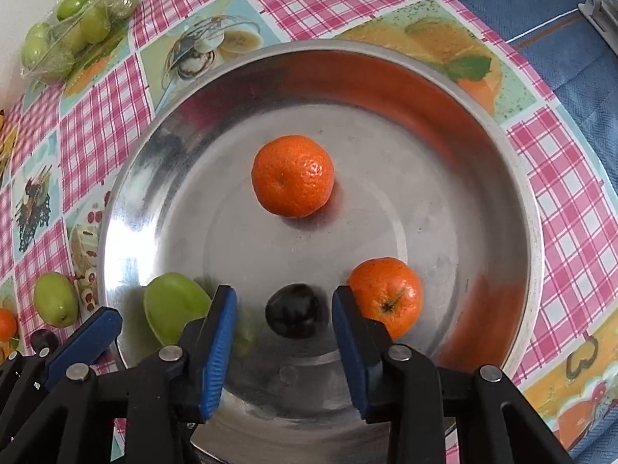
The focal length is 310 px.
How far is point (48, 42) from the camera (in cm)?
27.1
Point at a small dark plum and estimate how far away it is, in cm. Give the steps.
Pixel: (295, 309)
Edges: (275, 292), (316, 333)
Size in pixels = sqrt((316 - 275)^2 + (333 - 292)^2) = 58 px
Real size ≈ 2.8 cm
Depth = focal length * real size / size in pixels = 310 * 2.8 / 58 = 15.0 cm
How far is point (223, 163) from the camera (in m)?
0.19
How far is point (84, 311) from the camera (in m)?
0.20
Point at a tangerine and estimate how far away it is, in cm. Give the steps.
Pixel: (292, 171)
Edges: (251, 176), (334, 176)
Size in pixels = 334 - 251 = 83 px
Real size ≈ 3.8 cm
Depth = focal length * real size / size in pixels = 310 * 3.8 / 83 = 14.2 cm
